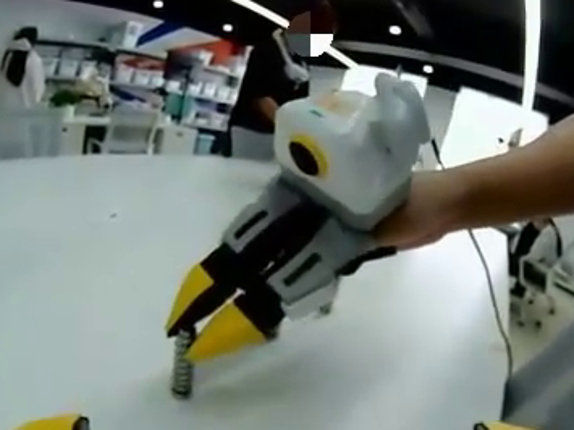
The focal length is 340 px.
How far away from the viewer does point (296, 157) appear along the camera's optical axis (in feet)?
0.62

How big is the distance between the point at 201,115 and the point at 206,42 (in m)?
1.27

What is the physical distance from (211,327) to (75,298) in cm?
18.3

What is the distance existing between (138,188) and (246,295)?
602 millimetres

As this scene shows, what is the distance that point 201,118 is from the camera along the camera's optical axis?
4.86 metres

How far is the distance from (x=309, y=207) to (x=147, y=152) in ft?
9.74

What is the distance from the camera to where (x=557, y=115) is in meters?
3.54

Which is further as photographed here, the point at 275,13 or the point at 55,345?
the point at 275,13

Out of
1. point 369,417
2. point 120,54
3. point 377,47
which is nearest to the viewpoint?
point 369,417

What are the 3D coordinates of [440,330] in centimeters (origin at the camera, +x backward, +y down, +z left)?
(-39.0, 14.3, -19.9)

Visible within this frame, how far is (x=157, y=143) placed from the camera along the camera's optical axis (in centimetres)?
293.5

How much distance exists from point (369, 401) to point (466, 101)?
5.14 meters

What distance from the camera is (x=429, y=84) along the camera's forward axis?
4.63 meters

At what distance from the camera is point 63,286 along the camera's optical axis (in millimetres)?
289

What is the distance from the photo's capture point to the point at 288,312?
0.19 meters

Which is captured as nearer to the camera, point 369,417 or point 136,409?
point 136,409

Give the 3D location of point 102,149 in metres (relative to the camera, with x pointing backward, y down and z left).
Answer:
(-2.571, -0.599, 1.543)

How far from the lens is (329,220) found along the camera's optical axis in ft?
0.69

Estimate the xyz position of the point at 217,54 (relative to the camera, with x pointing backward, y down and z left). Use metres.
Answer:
(-5.012, -2.616, 1.095)

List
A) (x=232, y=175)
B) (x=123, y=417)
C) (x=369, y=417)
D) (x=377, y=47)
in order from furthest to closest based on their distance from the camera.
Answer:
(x=377, y=47) > (x=232, y=175) > (x=369, y=417) > (x=123, y=417)

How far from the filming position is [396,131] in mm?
157

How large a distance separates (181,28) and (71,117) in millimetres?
2831

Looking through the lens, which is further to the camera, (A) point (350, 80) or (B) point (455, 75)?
(A) point (350, 80)
